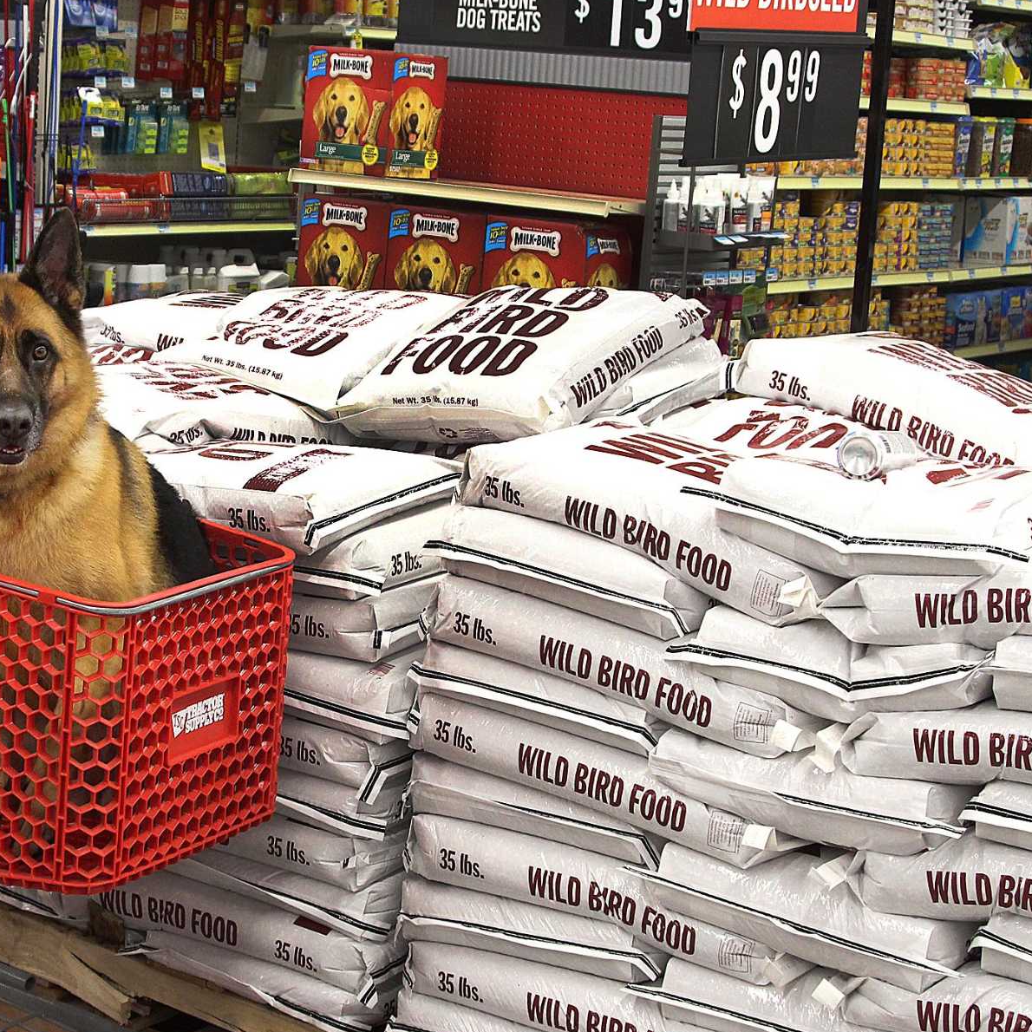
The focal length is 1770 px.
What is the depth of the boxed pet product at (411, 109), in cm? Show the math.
Opposite edges: (420, 54), (408, 179)
Actual size ≈ 31.3 cm
Size in the image = √((420 − 408)² + (179 − 54)²) = 126 px
Depth = focal length × actual size ÷ size in the image = 1770 × 31.3 ÷ 126 = 439.7 cm
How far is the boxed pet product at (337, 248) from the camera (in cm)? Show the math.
Opposite edges: (297, 241), (386, 241)
Actual size ≈ 23.2 cm
Size in the image = 386 − 297 = 89 px
Depth = focal length × actual size ÷ size in the image = 1770 × 23.2 ÷ 89 = 461.4 cm
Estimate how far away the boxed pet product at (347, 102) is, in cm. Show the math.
Opposite edges: (347, 47), (347, 171)
Actual size ≈ 31.8 cm
Size in the image = 171 − 47 = 124 px
Depth = focal length × actual size ÷ size in the image = 1770 × 31.8 ÷ 124 = 453.9 cm
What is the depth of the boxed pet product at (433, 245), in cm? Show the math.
Opposite edges: (384, 254), (483, 254)
Actual size ≈ 24.7 cm
Size in the image = 483 − 384 = 99 px
Depth = focal length × actual size ÷ size in the image = 1770 × 24.7 ÷ 99 = 441.6 cm
